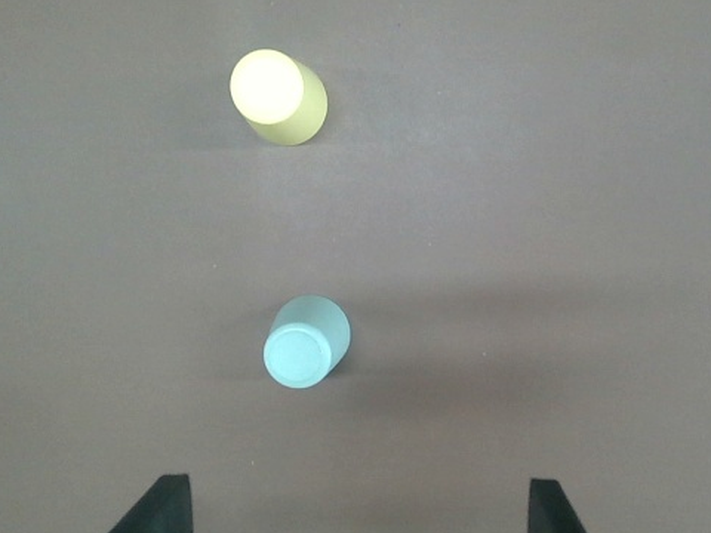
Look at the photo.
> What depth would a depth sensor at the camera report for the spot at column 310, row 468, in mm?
575 mm.
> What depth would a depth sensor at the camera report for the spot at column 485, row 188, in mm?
529 mm.
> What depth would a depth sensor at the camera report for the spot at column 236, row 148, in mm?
544 mm.
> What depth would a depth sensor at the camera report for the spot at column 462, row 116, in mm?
523 mm.
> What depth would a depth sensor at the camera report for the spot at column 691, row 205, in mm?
514 mm.
